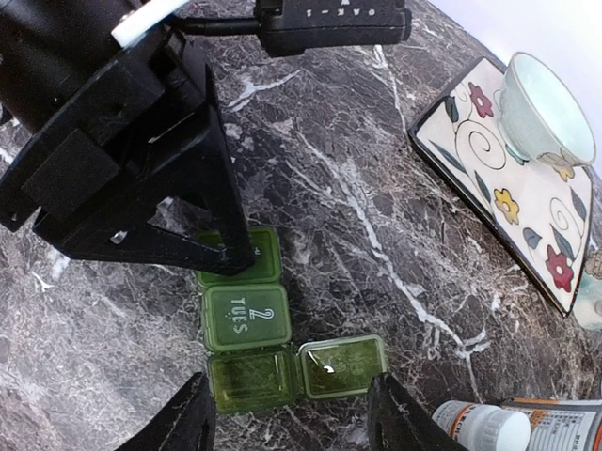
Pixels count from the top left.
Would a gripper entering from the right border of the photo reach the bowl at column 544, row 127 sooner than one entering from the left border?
Yes.
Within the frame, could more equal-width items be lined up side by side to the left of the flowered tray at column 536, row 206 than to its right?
Yes.
